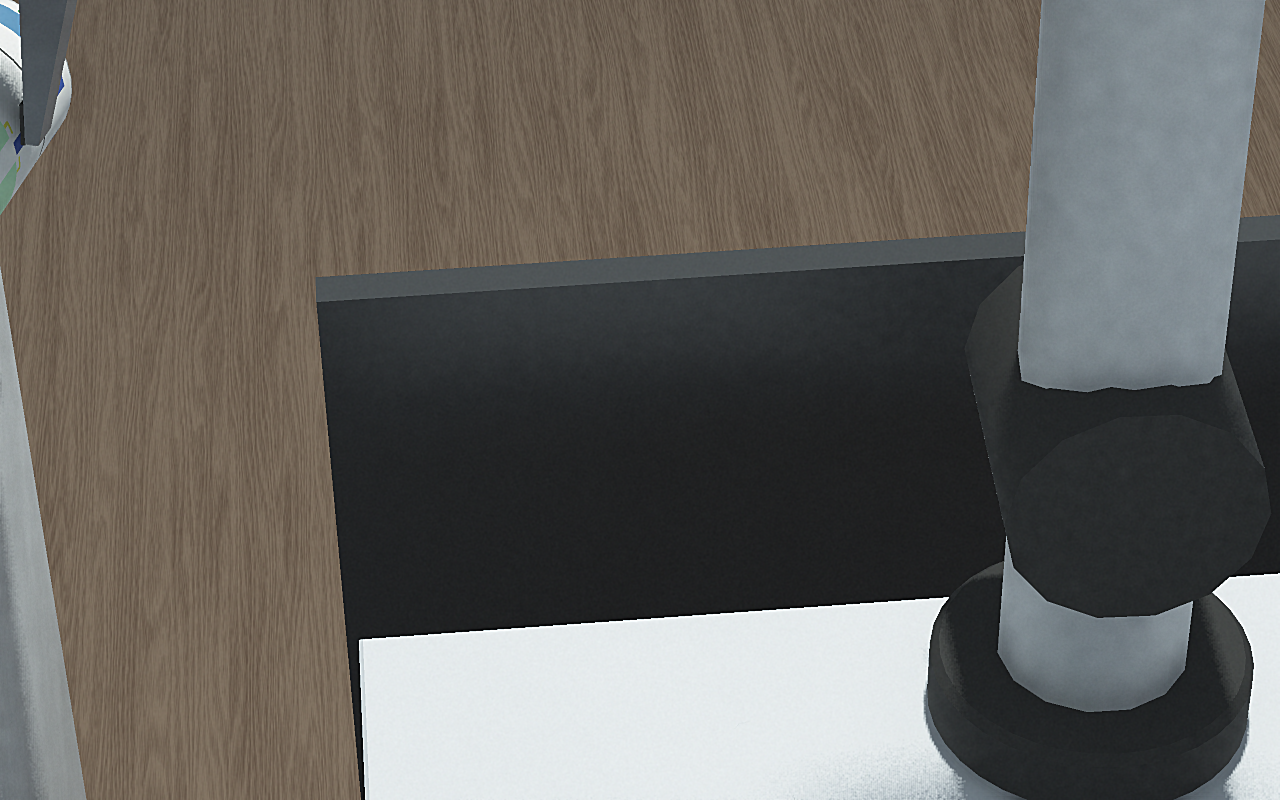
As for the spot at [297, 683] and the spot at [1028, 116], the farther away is the spot at [1028, 116].
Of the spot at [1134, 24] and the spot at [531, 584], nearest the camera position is the spot at [1134, 24].
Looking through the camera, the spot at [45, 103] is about 1.25 metres away.
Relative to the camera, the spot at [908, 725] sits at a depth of 1.49 metres.
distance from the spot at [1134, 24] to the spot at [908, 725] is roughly 0.39 metres
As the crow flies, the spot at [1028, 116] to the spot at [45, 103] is 2.06 metres.
